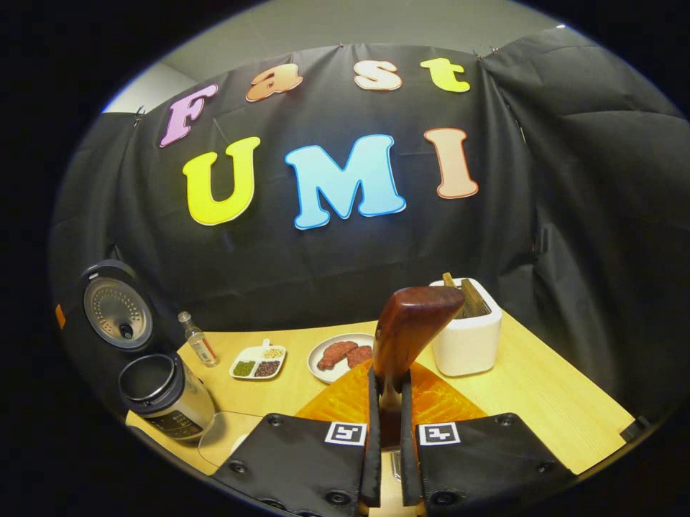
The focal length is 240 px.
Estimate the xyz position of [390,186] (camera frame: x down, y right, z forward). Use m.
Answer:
(-0.265, 0.139, 0.701)

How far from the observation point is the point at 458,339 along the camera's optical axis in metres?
0.344

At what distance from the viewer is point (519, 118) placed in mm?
562

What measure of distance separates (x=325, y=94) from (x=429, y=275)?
0.863 metres

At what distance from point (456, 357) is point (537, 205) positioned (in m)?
0.744

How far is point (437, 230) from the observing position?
0.733 meters

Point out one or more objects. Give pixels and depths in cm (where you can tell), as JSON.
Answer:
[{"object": "rice cooker", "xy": [163, 396]}, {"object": "chopstick holder", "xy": [468, 334], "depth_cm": 33.5}, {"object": "little bottle", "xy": [198, 341]}, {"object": "wooden spoon", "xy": [407, 334], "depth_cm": 8.3}, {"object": "wooden table", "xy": [553, 388], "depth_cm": 23.2}]

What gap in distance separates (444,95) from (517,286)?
0.961 m

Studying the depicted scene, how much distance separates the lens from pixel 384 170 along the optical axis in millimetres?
693

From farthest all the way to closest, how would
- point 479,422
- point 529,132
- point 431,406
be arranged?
point 529,132
point 431,406
point 479,422

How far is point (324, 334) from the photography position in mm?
683

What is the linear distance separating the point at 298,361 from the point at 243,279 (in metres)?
0.376

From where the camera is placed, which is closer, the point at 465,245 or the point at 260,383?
the point at 260,383

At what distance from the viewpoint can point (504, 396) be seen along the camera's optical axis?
0.913 feet

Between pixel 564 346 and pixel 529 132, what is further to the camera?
pixel 529 132

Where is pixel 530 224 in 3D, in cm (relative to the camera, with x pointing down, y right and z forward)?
(-15.8, 69.2, 65.7)

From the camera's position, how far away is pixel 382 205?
712mm

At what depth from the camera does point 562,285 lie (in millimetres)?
540
